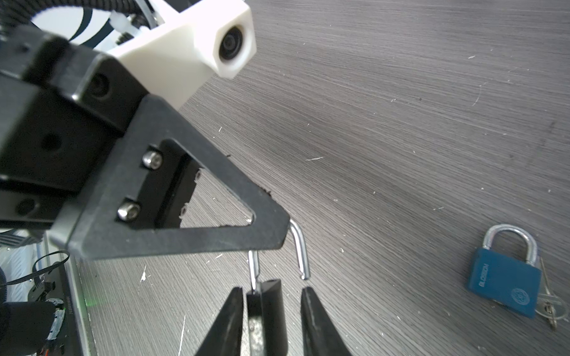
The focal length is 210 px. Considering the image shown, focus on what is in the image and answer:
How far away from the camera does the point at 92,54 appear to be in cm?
6.3

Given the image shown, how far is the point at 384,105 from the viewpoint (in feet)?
0.94

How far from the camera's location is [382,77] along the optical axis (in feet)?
1.00

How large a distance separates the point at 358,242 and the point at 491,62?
0.842 feet

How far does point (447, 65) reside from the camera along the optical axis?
0.28 metres

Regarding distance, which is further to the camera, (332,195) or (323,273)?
(332,195)

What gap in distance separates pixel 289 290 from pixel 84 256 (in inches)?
7.76

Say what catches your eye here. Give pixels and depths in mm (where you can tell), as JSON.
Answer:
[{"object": "blue padlock", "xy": [502, 281], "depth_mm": 172}, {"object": "shackle", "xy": [300, 247]}, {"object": "keyring", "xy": [550, 307]}, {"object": "black padlock", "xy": [265, 311], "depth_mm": 82}, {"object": "table", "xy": [409, 117], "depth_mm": 267}]

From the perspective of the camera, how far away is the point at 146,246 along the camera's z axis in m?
0.08

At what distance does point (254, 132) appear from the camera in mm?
340

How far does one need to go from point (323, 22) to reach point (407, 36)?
15.4 centimetres

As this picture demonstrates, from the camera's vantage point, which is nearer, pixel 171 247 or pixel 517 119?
pixel 171 247

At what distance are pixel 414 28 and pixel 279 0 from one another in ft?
1.04

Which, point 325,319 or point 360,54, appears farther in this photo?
point 360,54

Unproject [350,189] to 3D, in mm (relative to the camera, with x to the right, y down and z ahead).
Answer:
(76, 13, 253)

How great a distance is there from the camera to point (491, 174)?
8.51 inches

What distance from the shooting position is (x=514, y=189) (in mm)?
206

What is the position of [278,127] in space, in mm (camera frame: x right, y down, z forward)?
(-12, -74, 328)
